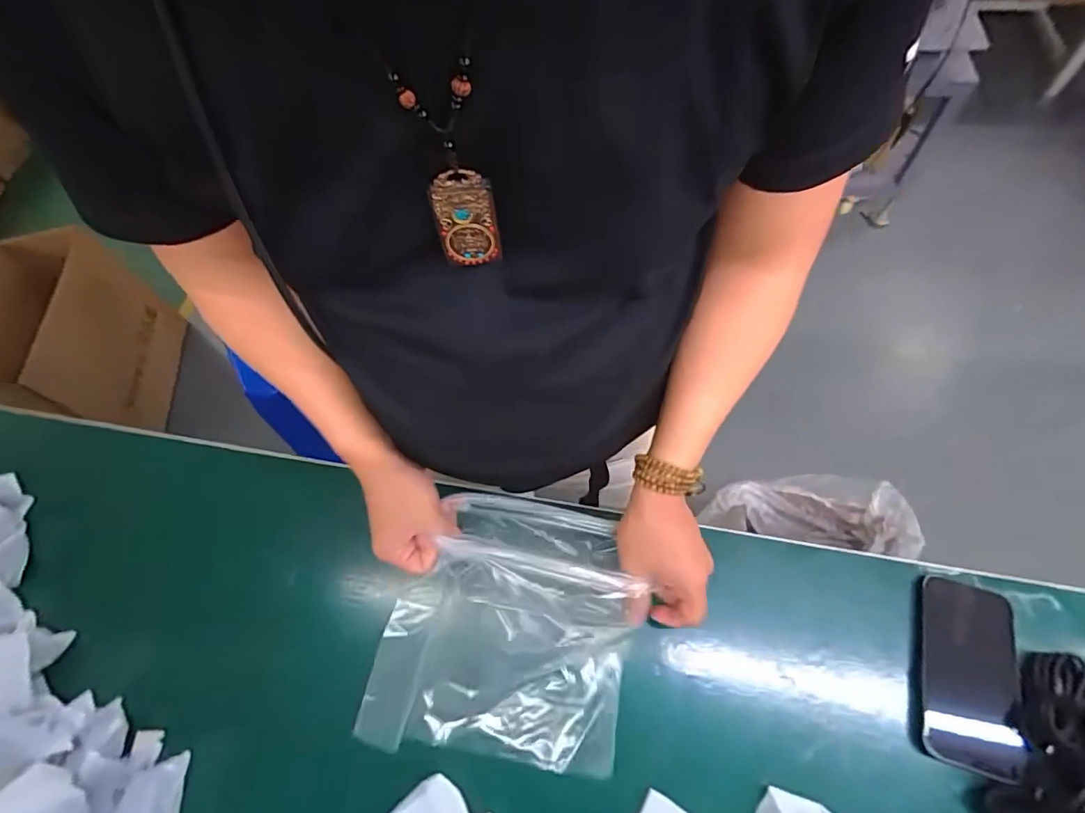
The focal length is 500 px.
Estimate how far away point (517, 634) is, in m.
0.392
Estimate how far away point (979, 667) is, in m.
0.425
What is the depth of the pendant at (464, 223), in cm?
25.1
